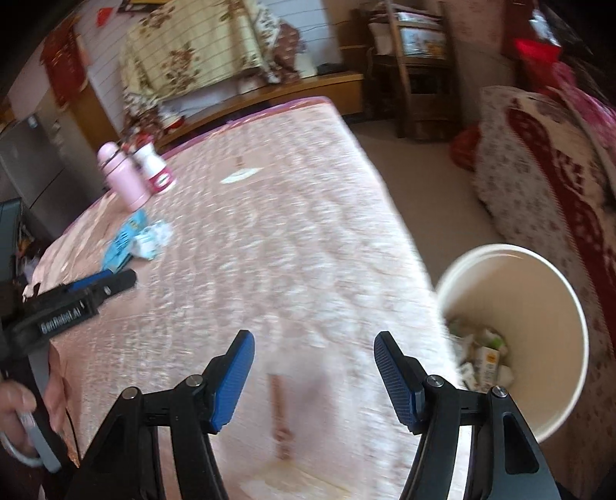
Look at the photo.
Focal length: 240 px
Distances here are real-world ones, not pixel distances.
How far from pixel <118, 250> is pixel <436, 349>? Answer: 40.9cm
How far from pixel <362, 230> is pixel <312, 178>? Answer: 11.2cm
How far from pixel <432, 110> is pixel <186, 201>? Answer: 127.5cm
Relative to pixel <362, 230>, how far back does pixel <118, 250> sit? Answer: 6.1cm
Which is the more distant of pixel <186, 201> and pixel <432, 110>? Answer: pixel <432, 110>
